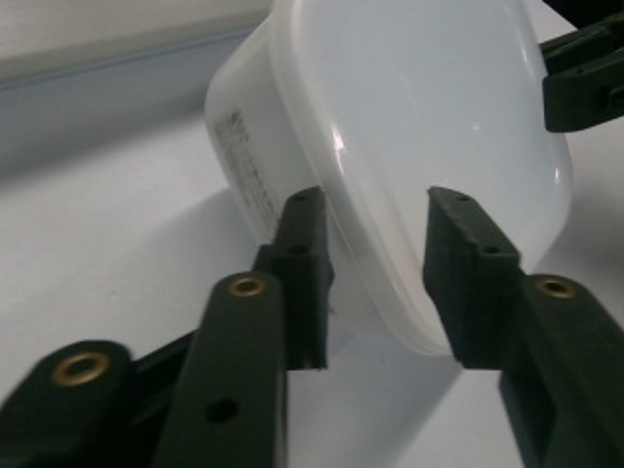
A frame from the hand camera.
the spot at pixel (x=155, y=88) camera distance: 20 cm
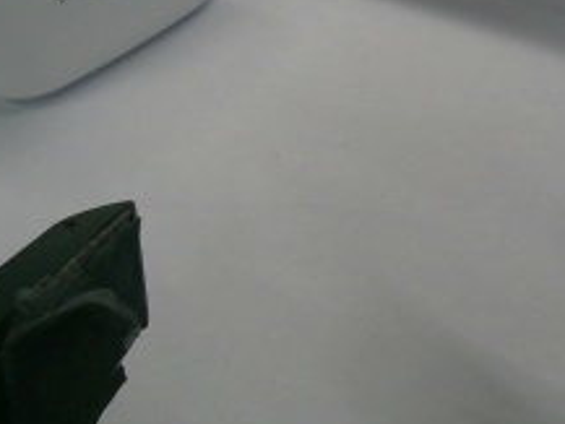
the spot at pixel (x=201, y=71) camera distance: 21 cm
